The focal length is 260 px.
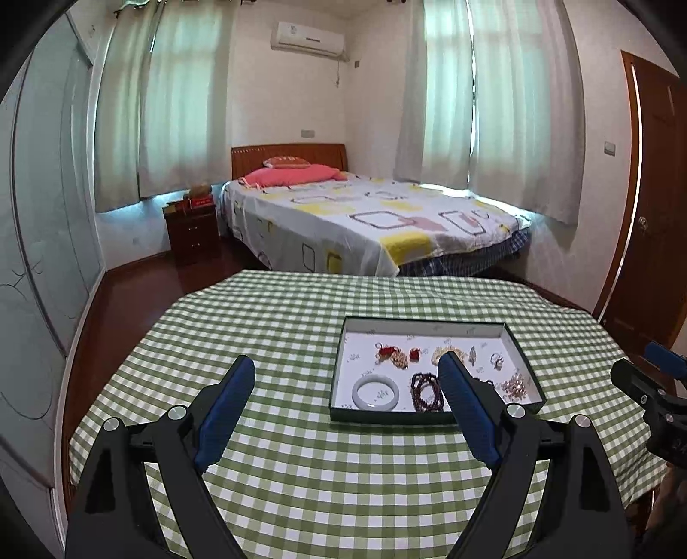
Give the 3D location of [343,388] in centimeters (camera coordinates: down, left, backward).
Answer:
(15.1, 0.5, -37.6)

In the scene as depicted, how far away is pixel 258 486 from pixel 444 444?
239mm

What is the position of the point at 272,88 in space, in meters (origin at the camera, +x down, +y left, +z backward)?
(-2.046, 0.768, -2.067)

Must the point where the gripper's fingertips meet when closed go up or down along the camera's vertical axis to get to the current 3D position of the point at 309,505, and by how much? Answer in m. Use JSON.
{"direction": "down", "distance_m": 0.206}

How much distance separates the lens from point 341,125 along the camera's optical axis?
106.76 inches

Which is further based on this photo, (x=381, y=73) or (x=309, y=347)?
(x=381, y=73)

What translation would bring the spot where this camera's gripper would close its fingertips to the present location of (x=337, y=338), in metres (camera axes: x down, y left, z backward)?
(0.060, 0.018, -0.354)

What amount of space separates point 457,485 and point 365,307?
16.12 inches

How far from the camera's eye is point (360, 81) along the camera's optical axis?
89.70 inches

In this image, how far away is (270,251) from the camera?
1420mm

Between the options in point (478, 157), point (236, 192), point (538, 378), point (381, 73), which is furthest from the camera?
point (381, 73)

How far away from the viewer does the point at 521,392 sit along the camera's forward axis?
0.339 meters

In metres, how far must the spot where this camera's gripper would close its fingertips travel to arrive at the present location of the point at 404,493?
0.234

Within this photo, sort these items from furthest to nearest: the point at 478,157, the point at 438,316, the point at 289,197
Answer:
the point at 478,157, the point at 289,197, the point at 438,316

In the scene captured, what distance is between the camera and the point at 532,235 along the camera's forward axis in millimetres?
1515

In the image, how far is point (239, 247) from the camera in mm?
2281

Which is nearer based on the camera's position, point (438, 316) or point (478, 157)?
point (438, 316)

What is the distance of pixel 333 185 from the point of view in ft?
6.610

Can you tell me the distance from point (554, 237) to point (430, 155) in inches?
46.04

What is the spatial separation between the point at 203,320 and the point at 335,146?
2.803m

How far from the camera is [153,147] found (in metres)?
1.540

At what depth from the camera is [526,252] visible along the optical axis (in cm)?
158.9

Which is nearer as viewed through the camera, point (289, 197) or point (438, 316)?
point (438, 316)

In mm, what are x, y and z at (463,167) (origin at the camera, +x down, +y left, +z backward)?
(-928, -902, -1747)

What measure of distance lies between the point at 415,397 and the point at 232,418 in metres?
0.323

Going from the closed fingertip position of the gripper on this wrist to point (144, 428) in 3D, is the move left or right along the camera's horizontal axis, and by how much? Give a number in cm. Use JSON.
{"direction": "left", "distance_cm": 6.8}

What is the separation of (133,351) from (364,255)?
68.8 cm
